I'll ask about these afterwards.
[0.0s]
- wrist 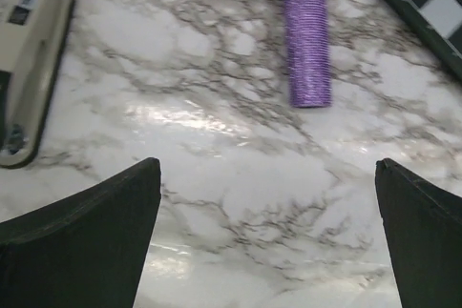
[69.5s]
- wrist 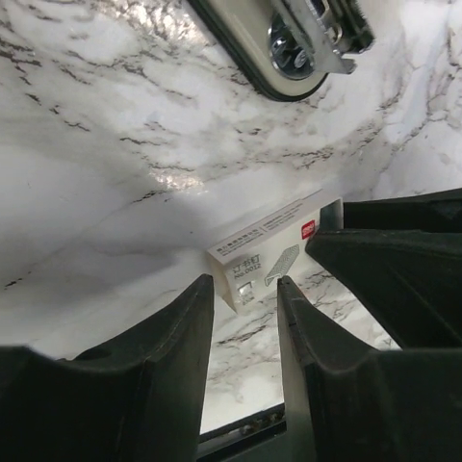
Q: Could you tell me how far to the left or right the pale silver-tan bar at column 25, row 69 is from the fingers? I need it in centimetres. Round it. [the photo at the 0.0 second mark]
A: It comes to 19 cm to the left.
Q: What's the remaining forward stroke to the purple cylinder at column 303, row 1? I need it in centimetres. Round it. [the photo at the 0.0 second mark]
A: Looks like 20 cm.
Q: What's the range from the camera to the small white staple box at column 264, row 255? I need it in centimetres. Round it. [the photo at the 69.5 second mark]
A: Roughly 17 cm.
